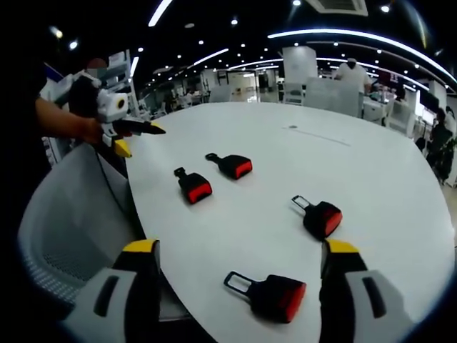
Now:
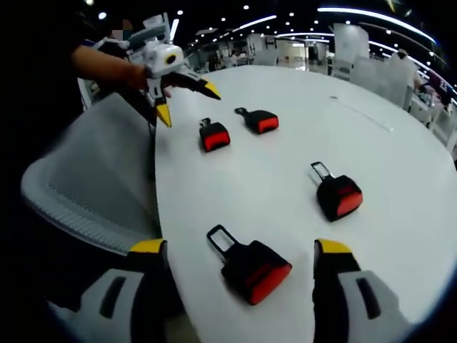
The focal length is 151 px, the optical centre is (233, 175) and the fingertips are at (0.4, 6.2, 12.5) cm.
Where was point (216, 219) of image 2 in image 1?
[225, 267]
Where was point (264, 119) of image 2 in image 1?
[239, 165]
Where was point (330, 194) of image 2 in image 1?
[316, 220]
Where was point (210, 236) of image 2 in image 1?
[227, 283]
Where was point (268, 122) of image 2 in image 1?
[243, 167]
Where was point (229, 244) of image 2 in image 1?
[246, 285]
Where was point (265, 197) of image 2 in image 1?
[261, 237]
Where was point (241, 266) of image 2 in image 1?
[268, 297]
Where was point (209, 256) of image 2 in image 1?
[231, 300]
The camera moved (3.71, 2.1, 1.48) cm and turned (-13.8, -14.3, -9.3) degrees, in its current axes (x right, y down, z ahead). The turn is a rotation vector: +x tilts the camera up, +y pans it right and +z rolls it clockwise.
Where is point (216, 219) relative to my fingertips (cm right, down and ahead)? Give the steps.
In image 1: (225, 267)
Lens distortion: too large to triangulate
Depth by eye ≈ 17.2 cm
Right of the camera ≈ -2.0 cm
Down from the camera ≈ 5.3 cm
From the fingertips = (right, down, depth) − fingertips = (-2.0, 5.3, 17.2) − (0.4, 6.2, 12.5) = (-2.4, -0.9, 4.7) cm
Would closing now pinch that exact spot? no
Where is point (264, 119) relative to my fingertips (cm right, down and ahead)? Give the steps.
In image 1: (239, 165)
Lens distortion: too large to triangulate
Depth by eye ≈ 26.7 cm
Right of the camera ≈ 5.8 cm
Down from the camera ≈ -10.5 cm
From the fingertips = (right, down, depth) − fingertips = (5.8, -10.5, 26.7) − (0.4, 6.2, 12.5) = (5.4, -16.7, 14.2) cm
Would closing now pinch that exact spot? no
